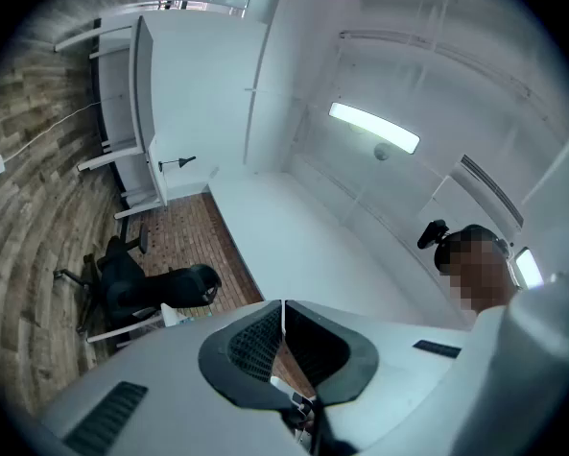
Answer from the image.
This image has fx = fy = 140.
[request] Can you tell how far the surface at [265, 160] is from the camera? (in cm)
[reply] ~242cm
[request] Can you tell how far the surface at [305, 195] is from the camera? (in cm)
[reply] ~239cm
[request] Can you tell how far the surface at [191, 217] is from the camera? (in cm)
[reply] ~167cm
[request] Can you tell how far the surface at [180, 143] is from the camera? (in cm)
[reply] ~150cm
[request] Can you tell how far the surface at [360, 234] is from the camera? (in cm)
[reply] ~189cm
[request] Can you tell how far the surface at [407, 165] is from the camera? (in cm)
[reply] ~128cm
